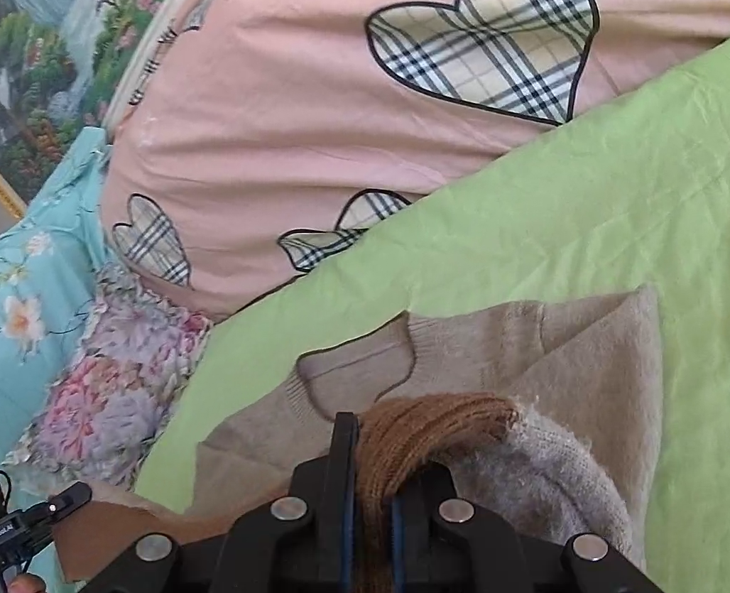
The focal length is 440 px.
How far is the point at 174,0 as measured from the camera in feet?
1.970

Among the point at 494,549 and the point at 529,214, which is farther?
the point at 529,214

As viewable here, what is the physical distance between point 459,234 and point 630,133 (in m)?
0.186

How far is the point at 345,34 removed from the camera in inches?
14.49

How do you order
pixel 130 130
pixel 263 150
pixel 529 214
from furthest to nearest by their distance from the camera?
pixel 130 130 > pixel 263 150 > pixel 529 214

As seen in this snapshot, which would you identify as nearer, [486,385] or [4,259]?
[486,385]

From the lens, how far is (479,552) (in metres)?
0.067

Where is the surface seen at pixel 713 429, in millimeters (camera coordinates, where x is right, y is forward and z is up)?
(162, 149, -60)

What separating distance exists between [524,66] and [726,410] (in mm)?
328

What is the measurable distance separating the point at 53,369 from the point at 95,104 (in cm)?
61.3

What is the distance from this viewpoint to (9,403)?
56.8 centimetres

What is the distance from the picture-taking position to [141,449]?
0.674m

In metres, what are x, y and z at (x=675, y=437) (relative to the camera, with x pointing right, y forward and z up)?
(0.150, 0.165, -0.066)

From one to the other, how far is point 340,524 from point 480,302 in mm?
282

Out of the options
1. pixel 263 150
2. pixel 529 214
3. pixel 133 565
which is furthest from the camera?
pixel 263 150

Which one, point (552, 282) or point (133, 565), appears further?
point (552, 282)

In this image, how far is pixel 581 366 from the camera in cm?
22.2

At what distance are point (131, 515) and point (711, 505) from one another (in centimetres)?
35.8

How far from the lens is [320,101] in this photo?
1.373 feet

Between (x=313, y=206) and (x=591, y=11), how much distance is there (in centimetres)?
37.6

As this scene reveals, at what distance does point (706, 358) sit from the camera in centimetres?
17.4

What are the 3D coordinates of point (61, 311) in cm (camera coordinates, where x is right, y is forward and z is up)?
(-57.9, 69.4, -2.2)

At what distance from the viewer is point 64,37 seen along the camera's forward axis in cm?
70.3
